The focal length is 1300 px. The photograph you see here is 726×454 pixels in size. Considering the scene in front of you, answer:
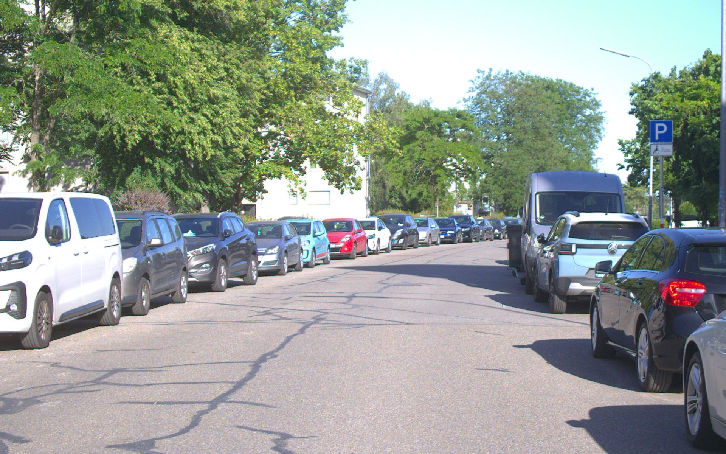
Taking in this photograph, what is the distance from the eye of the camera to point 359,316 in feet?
62.3

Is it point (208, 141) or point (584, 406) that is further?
point (208, 141)

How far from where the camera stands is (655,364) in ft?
36.8

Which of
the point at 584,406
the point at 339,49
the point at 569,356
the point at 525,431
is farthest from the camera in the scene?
the point at 339,49

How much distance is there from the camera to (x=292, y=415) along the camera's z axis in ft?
31.4

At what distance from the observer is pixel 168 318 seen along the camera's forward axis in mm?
19301

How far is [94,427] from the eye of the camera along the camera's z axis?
921cm

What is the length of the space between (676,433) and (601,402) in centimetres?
148

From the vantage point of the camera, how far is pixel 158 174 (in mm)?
54260

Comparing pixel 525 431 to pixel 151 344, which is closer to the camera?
pixel 525 431

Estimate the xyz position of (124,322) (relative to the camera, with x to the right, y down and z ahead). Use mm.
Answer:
(-3333, 1408, 18300)

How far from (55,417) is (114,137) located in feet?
149

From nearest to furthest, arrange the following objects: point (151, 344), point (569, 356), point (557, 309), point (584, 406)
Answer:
point (584, 406) → point (569, 356) → point (151, 344) → point (557, 309)

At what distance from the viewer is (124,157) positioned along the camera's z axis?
55106 mm

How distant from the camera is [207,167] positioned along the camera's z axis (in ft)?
198

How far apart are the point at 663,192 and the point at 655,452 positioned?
51.5 meters

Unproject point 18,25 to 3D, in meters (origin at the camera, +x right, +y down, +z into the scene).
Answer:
(-8.97, -5.14, 33.96)

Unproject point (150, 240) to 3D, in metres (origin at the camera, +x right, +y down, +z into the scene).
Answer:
(-3.36, 0.29, 20.75)

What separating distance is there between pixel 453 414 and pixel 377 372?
8.40 ft

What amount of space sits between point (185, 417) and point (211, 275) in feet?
53.3

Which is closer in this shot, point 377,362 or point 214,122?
point 377,362

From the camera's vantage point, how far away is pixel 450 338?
15.9 meters

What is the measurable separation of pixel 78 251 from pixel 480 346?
17.0 feet
